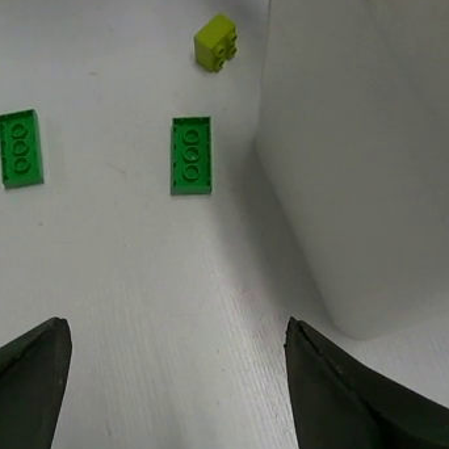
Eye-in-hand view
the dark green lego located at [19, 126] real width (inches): 1.3
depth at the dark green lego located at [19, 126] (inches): 17.0
